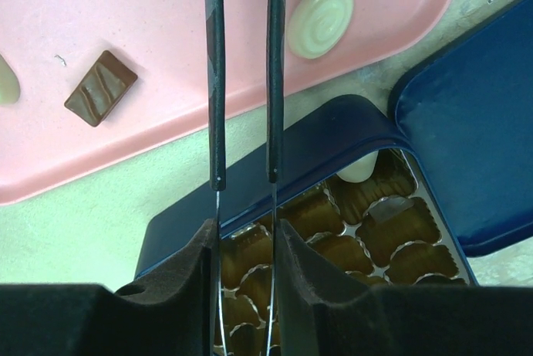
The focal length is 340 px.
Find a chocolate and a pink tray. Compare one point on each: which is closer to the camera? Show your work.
Chocolate: pixel (109, 79), depth ≈ 16.7 cm
Pink tray: pixel (0, 152), depth ≈ 20.0 cm
Comparison: 16.7 < 20.0
Closer to the camera: chocolate
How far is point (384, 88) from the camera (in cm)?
19.8
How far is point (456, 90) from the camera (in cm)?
19.9
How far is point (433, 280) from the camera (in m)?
0.230
